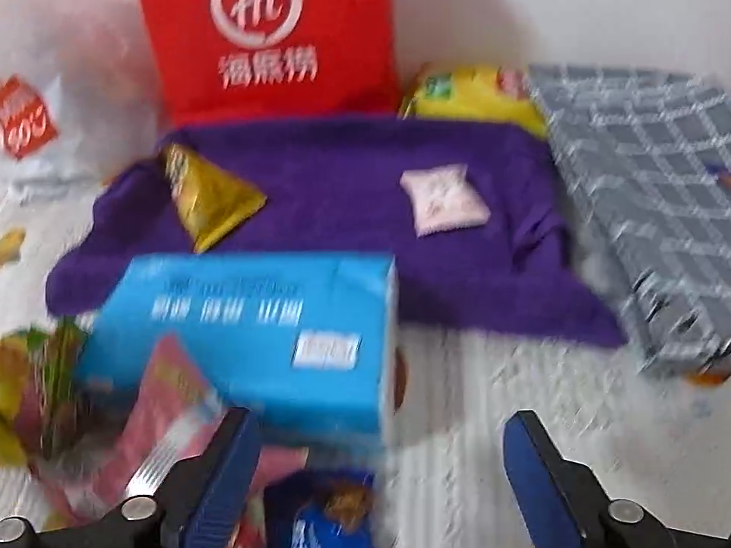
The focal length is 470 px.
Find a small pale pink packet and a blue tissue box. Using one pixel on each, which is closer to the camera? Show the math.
Small pale pink packet: pixel (444, 202), depth ≈ 32.8 cm
Blue tissue box: pixel (257, 343), depth ≈ 19.6 cm
Depths: 19.6 < 32.8
Closer to the camera: blue tissue box
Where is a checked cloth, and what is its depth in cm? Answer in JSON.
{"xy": [698, 206], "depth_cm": 30.3}
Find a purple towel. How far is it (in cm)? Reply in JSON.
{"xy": [341, 213], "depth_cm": 34.7}
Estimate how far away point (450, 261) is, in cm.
30.0
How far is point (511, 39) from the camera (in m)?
0.44
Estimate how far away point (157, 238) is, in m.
0.34
